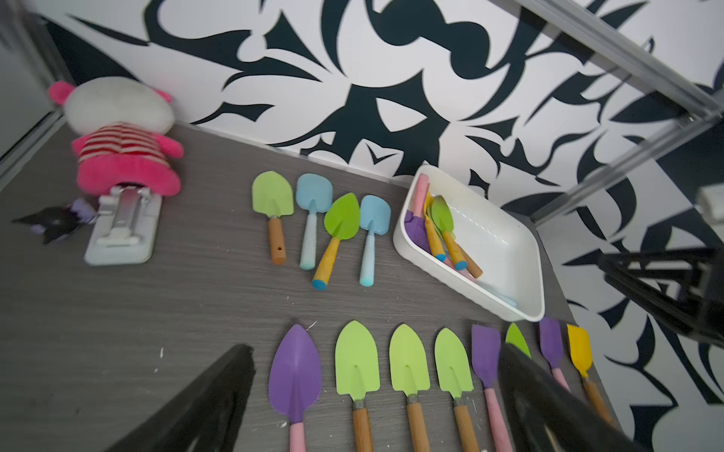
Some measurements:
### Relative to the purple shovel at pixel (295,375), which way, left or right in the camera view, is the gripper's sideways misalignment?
right

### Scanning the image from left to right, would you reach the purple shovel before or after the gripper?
before

